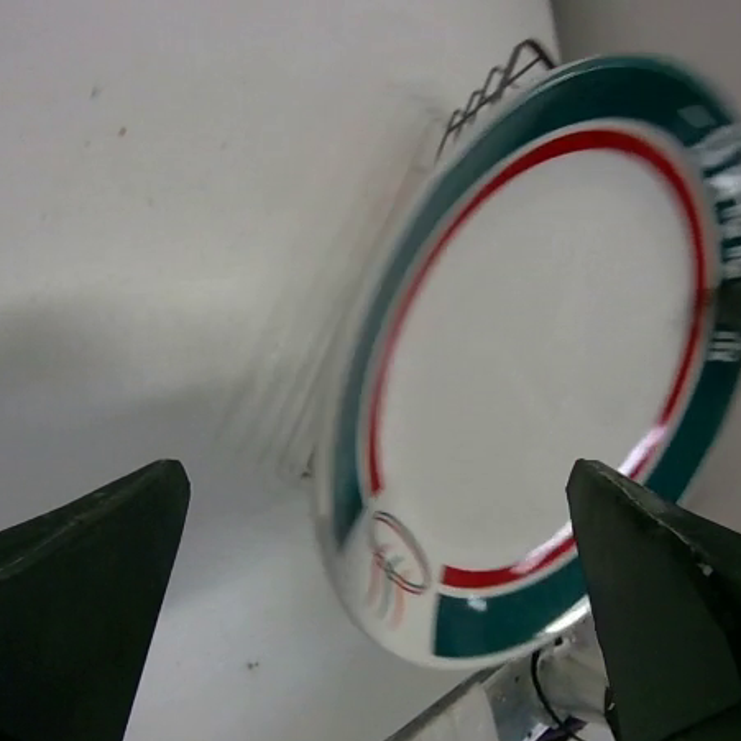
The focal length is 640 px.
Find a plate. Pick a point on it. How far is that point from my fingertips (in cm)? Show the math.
Where the fingertips would meet: pixel (373, 474), depth ≈ 14.9 cm
Plate: pixel (534, 332), depth ≈ 21.4 cm
Forward = object depth - fingertip depth = 21.4 - 14.9 = 6.5 cm
Right of the fingertips ≈ 5.1 cm
Down from the fingertips ≈ -4.0 cm
Distance = √(forward² + right² + down²) = √(6.5² + 5.1² + (-4.0)²) = 9.2 cm
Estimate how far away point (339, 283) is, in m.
0.51
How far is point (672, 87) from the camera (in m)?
0.18
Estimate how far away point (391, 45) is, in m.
0.56
